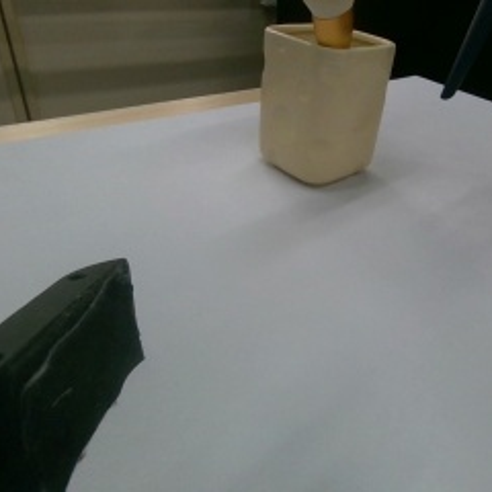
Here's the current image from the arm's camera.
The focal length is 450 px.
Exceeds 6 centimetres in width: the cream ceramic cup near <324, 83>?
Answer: Yes
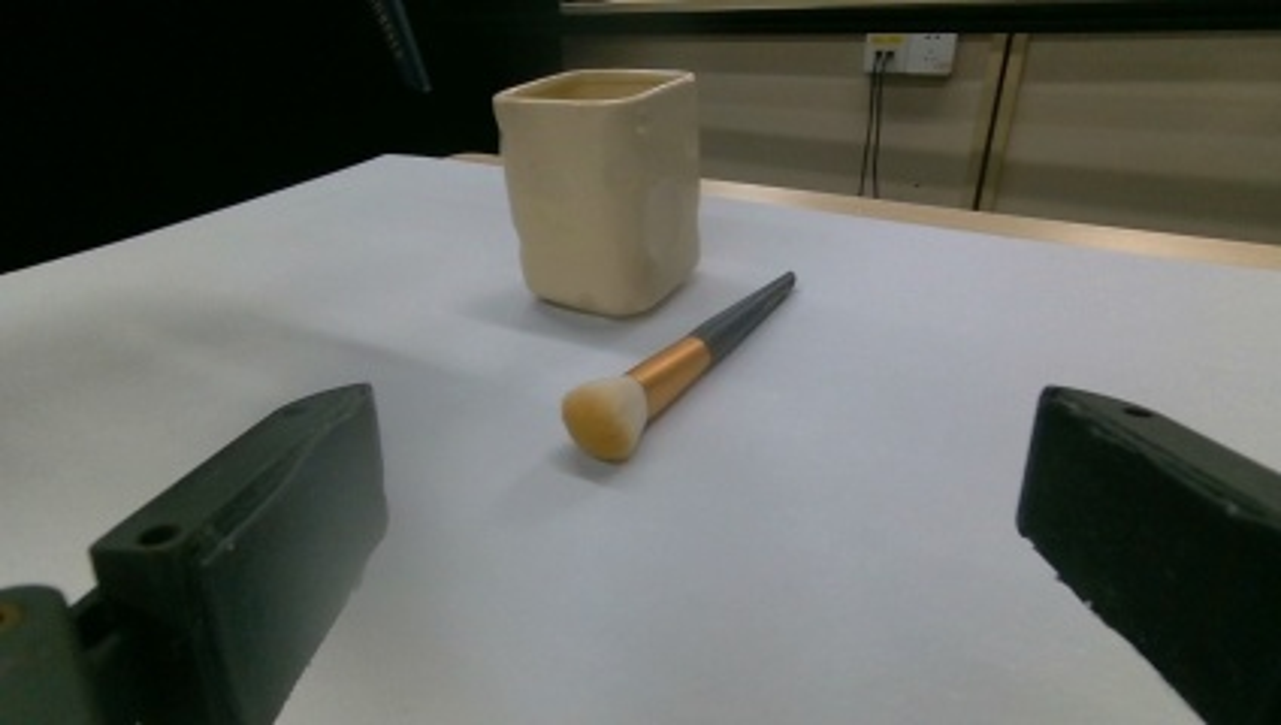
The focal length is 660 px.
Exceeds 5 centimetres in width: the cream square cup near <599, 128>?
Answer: Yes
